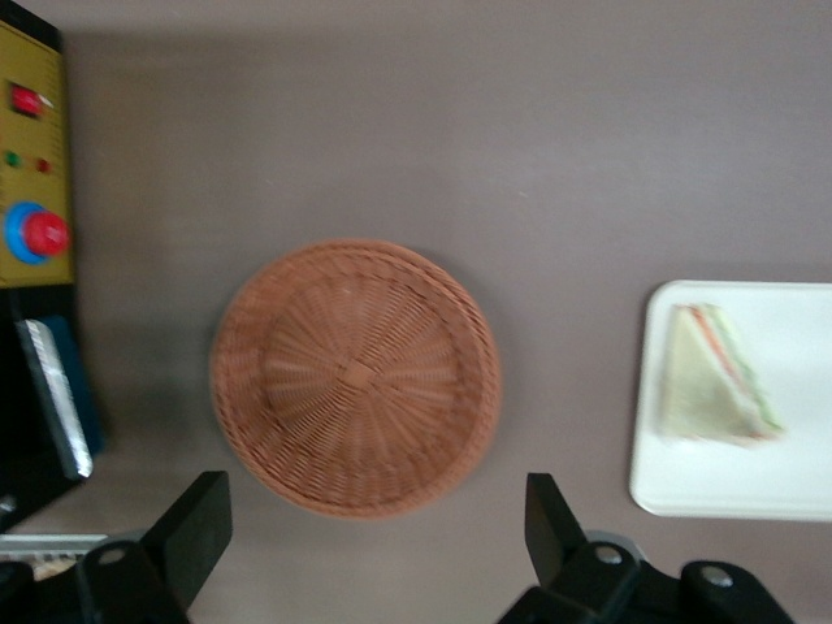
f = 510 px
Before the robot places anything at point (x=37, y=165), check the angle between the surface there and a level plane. roughly 88°
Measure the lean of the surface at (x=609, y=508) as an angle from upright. roughly 90°
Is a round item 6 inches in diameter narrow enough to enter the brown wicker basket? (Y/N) Y
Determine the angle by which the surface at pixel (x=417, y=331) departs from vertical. roughly 90°
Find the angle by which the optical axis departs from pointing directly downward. roughly 9°
